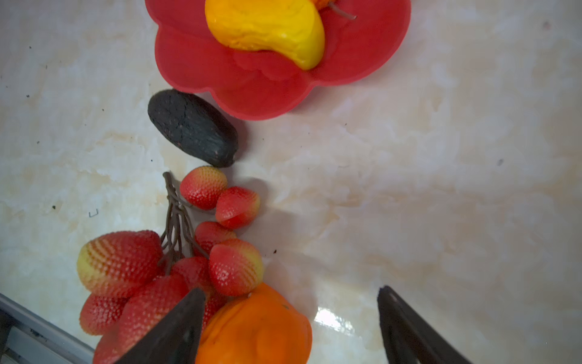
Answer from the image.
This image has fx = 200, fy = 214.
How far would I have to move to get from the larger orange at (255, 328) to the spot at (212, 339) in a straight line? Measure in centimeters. 2.8 cm
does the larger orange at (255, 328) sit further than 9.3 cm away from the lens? yes
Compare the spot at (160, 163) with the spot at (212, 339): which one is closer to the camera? the spot at (212, 339)
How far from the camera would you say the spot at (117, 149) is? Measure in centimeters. 24.6 cm
